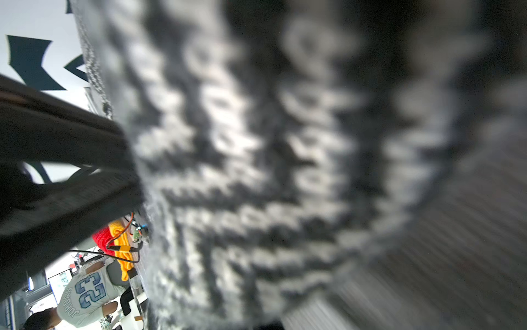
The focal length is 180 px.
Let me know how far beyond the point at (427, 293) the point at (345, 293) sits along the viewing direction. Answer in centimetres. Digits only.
2.3
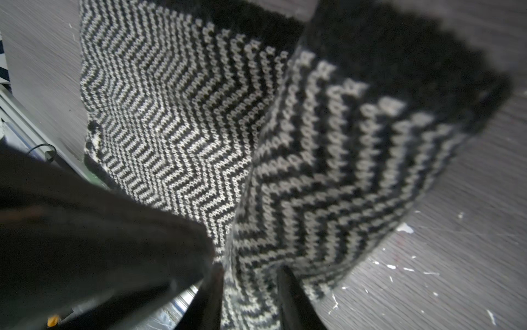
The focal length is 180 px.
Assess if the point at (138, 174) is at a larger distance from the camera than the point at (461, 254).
yes
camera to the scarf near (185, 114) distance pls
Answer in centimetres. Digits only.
14.8
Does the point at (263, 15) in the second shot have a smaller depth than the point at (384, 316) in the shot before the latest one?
no
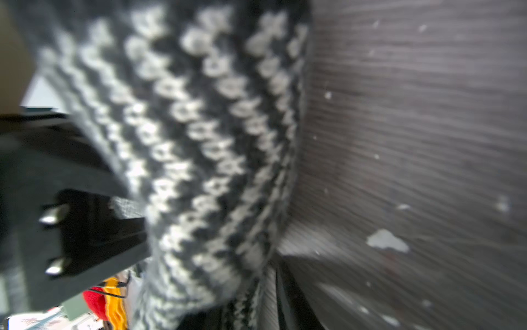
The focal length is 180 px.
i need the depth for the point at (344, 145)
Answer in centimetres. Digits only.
6.3
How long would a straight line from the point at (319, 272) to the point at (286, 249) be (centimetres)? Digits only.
1.8
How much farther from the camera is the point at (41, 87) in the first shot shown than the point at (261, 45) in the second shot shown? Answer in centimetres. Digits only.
31.4
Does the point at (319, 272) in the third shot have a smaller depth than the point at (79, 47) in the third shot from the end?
yes
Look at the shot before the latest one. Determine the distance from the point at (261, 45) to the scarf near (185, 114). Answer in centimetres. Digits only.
7.5
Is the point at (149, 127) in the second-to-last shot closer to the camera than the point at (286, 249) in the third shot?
no
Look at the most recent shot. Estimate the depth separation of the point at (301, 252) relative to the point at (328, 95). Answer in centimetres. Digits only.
2.4
